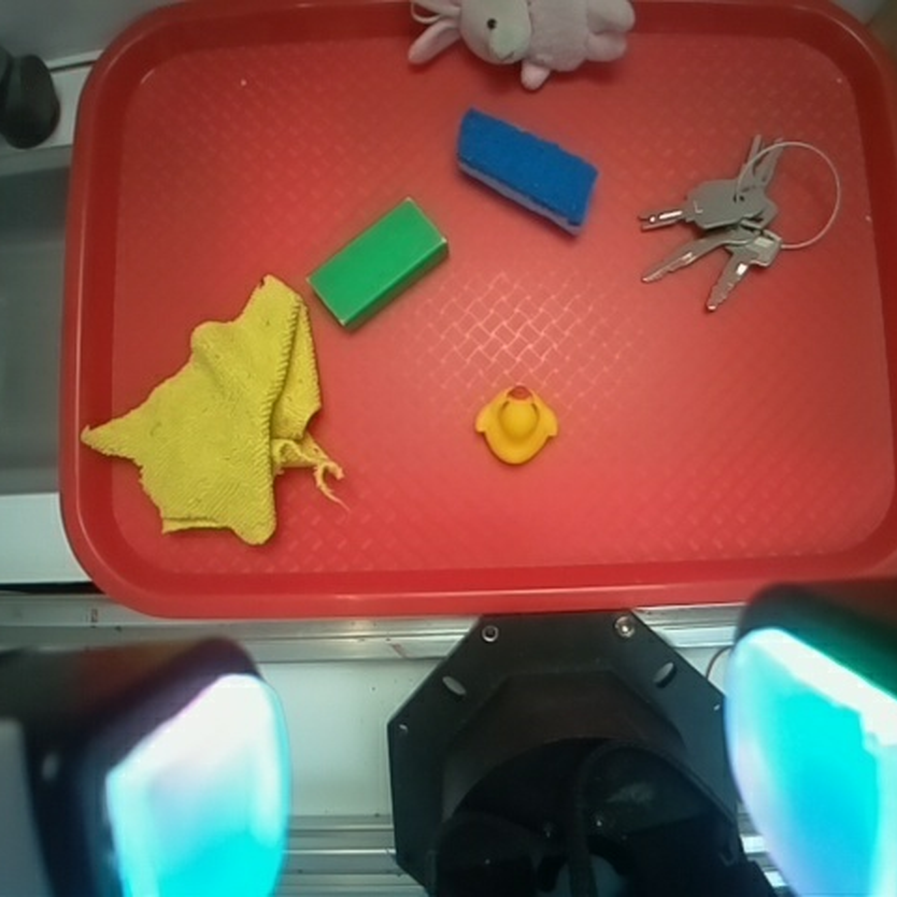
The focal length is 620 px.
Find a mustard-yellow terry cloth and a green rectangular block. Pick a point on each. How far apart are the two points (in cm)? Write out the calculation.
Mustard-yellow terry cloth: pixel (217, 423), depth ≈ 25.5 cm
Green rectangular block: pixel (376, 264), depth ≈ 26.7 cm
Gap in the image plane ≈ 9.5 cm
Depth gap = 26.7 − 25.5 = 1.2 cm
Distance = √(gap in the image plane² + depth gap²) = √(9.5² + 1.2²) = 9.6 cm
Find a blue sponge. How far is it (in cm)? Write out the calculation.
Location: (527, 169)
Edges: (459, 131), (590, 204)
Apparent size = √((590 − 459)² + (204 − 131)²) = 150 px
True size ≈ 6.8 cm
Distance from the camera = focal length × true size / apparent size = 620 × 6.8 / 150 = 28.1 cm
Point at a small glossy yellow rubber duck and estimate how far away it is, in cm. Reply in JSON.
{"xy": [516, 423], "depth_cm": 25.6}
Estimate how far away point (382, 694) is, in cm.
27.2
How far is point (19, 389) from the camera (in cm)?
28.2
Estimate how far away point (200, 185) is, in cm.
28.2
